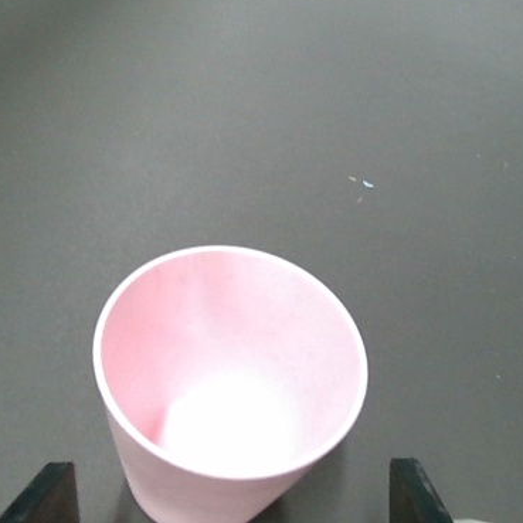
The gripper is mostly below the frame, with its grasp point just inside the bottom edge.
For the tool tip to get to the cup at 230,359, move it 0.005m left, 0.033m up and 0.046m forward.
